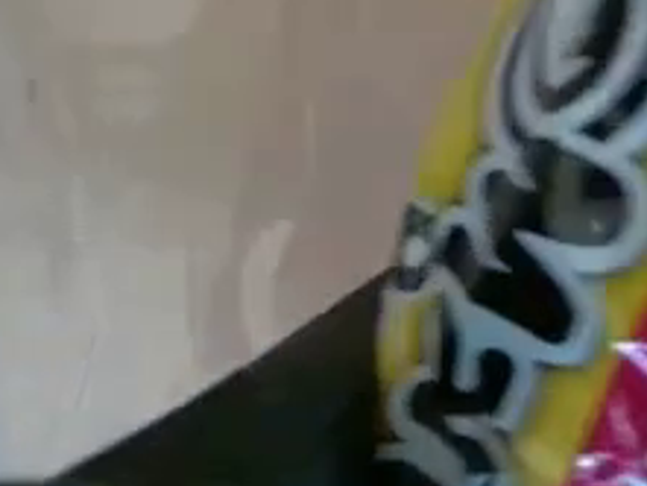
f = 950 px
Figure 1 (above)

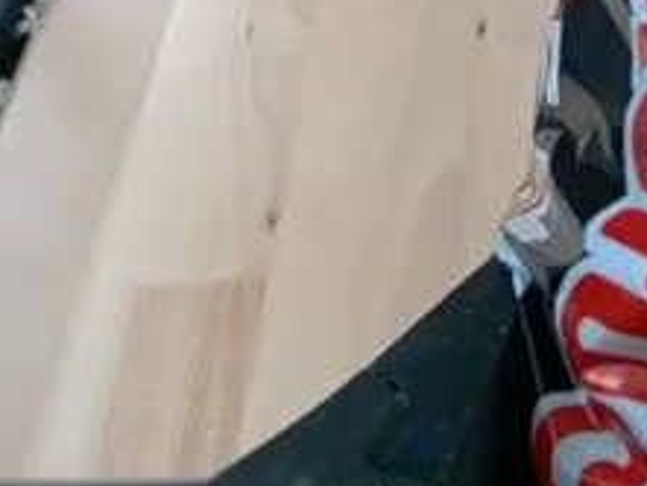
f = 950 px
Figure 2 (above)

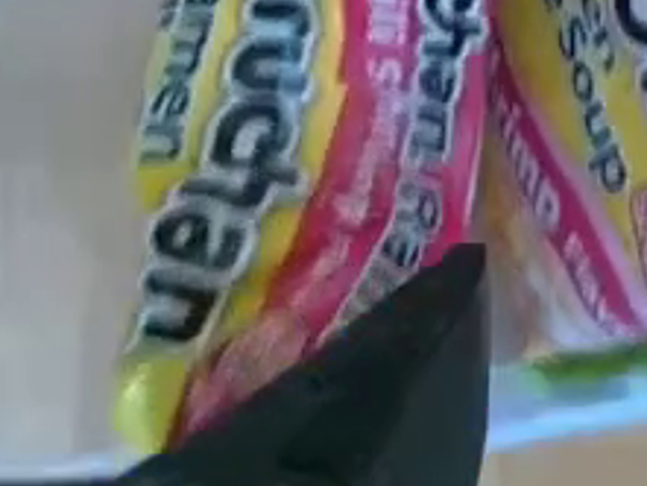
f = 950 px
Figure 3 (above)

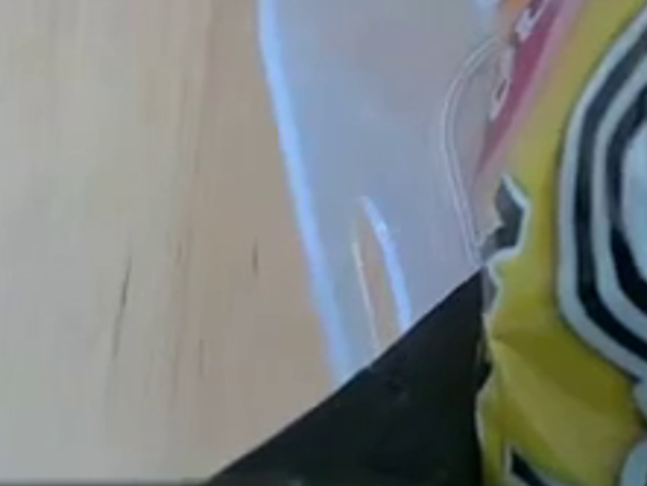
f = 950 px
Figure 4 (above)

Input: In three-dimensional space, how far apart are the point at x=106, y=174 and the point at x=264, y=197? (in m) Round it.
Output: 0.03 m
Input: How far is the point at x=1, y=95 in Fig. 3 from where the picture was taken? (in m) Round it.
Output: 0.25 m
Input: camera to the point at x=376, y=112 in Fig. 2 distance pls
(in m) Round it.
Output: 0.25 m
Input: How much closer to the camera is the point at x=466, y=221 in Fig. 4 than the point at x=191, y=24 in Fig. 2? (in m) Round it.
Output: 0.12 m
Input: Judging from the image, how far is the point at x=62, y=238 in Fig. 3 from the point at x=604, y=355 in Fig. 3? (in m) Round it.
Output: 0.15 m
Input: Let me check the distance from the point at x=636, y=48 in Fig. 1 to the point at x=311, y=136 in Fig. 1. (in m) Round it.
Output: 0.10 m
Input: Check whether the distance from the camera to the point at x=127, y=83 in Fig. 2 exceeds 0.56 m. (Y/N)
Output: N
